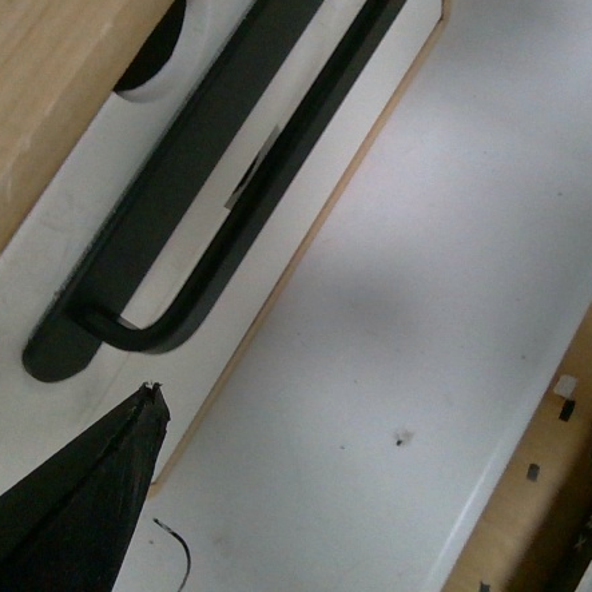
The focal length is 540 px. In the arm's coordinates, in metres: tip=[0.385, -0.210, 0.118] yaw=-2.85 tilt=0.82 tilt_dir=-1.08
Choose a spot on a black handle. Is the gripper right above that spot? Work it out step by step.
Black handle: pixel (71, 332)
Spot straight below the gripper: (407, 416)
Gap right in the image ≈ -0.094 m
Gap up in the image ≈ 0.020 m
Image right, in the arm's axes = (cos(yaw), sin(yaw)) = (cos(-2.85), sin(-2.85)) = (-0.958, -0.287)
Image up, in the arm's axes = (-sin(yaw), cos(yaw)) = (0.287, -0.958)
Move = gap right × image right + gap up × image up = -0.094 × (-0.958, -0.287) + 0.020 × (0.287, -0.958) = (0.096, 0.008) m
New position = tip + move = (0.385, -0.210) + (0.096, 0.008) = (0.481, -0.202) m
Length of the move = √(0.096² + 0.008²) = 0.096 m
Lined up (within 0.02 m)? 0.096 ≥ 0.02, so no
